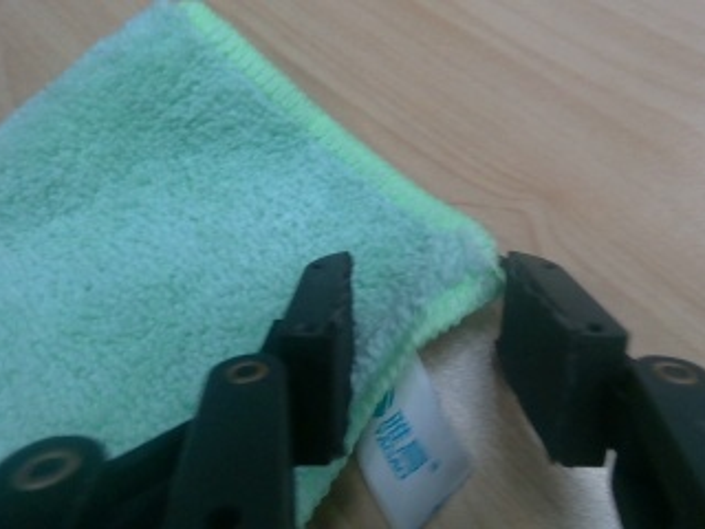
does the camera sit more than 5cm from the towel located at (142, 254)
(yes/no)
Answer: Yes
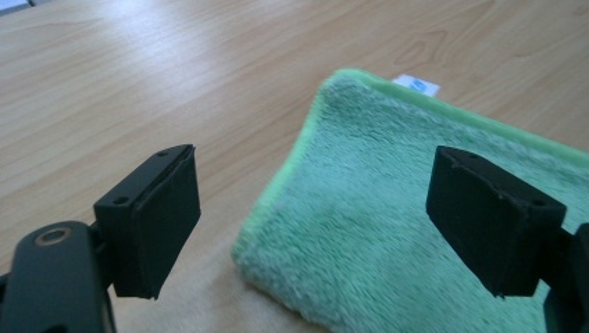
does the camera sit more than 30cm from the small white label located at (416, 85)
(yes/no)
Answer: No
